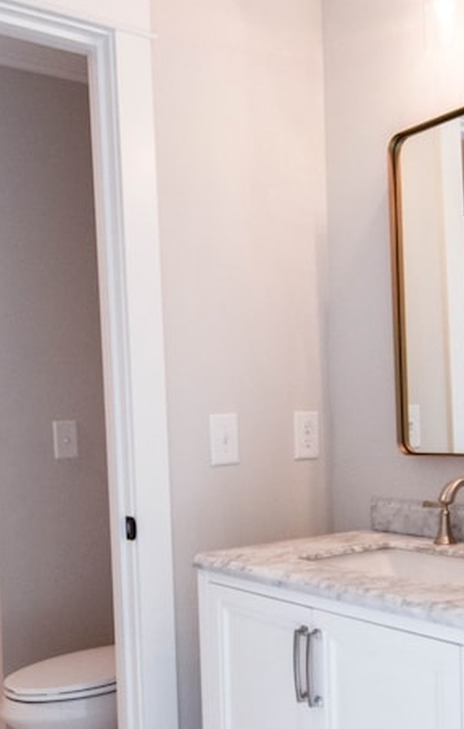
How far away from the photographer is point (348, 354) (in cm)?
231

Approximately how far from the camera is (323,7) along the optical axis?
243 centimetres

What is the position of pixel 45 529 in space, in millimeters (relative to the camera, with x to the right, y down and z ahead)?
(-619, 556, 2894)

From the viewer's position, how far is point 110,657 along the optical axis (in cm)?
250

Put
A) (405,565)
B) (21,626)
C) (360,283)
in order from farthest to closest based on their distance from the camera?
(21,626) → (360,283) → (405,565)

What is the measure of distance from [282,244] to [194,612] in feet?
3.16

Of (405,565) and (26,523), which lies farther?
(26,523)

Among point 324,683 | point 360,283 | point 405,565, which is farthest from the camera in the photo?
point 360,283

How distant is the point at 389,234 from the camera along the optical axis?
2.19 m

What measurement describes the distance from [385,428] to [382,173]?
63 cm

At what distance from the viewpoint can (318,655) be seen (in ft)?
4.96

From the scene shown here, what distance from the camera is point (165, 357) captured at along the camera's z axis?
2046mm

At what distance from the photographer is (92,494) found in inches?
119

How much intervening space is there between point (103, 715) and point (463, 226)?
156 centimetres

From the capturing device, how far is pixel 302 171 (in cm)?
236

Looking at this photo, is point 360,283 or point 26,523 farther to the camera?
point 26,523

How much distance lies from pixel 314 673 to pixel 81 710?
3.33 ft

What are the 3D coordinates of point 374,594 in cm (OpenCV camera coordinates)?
(23, 37, 138)

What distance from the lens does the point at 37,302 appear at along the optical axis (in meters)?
2.97

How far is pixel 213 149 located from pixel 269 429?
704mm

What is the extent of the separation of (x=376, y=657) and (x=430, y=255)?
1010 millimetres

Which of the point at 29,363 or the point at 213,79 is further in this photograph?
the point at 29,363

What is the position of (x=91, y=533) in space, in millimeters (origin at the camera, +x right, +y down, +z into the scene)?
(-487, 588, 2997)
